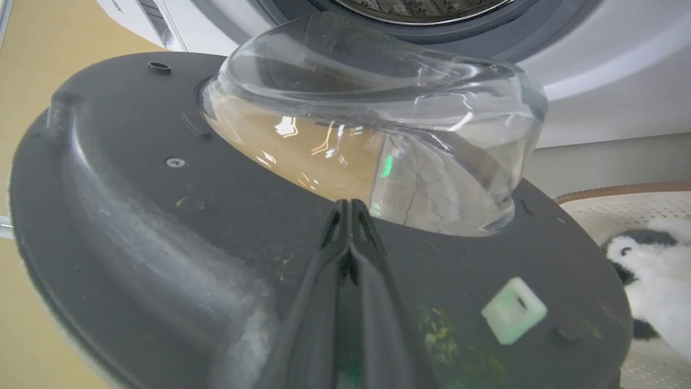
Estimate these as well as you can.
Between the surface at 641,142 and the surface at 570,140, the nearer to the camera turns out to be the surface at 641,142.
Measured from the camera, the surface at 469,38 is 33.6 cm away.
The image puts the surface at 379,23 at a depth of 40.2 cm.
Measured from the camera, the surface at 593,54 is 26.7 cm away.
